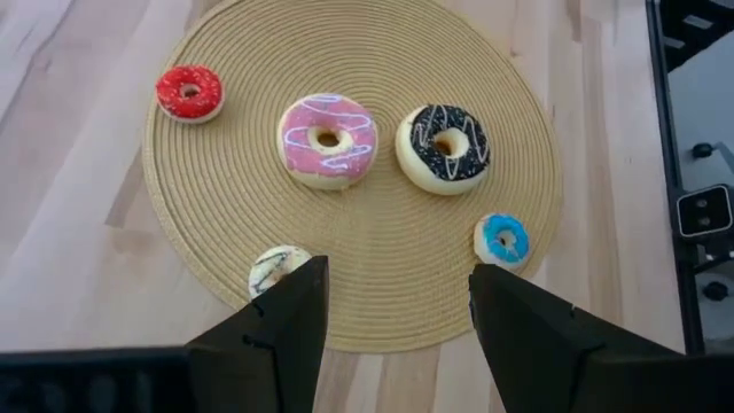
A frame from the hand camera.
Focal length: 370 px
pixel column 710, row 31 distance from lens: 605 millimeters
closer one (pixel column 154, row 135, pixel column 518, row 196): pixel column 154, row 135
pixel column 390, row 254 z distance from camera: 297 millimeters
